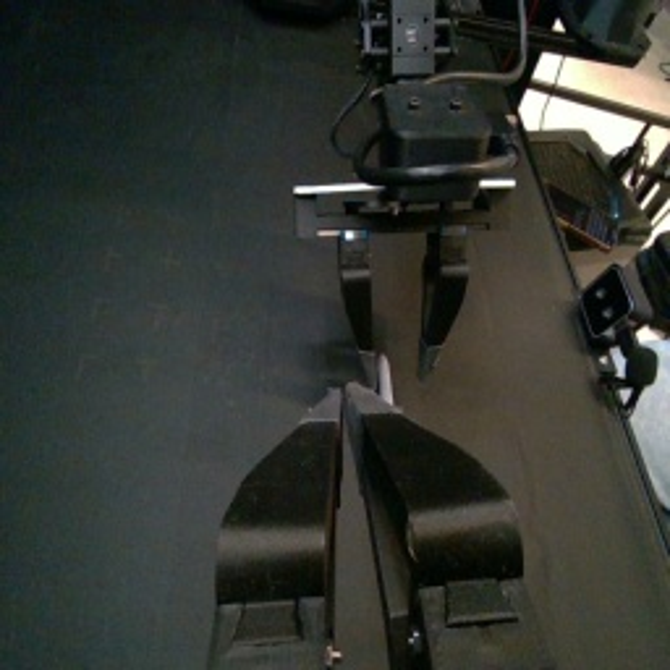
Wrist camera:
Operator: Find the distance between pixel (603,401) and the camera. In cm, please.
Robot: about 40.9 cm
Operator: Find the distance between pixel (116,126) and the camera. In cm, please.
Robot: about 41.8 cm
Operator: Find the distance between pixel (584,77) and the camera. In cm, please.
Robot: about 187.8 cm
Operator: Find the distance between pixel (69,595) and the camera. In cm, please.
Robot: about 24.6 cm
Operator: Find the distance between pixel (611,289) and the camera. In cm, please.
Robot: about 41.7 cm
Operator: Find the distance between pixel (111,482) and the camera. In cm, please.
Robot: about 27.6 cm
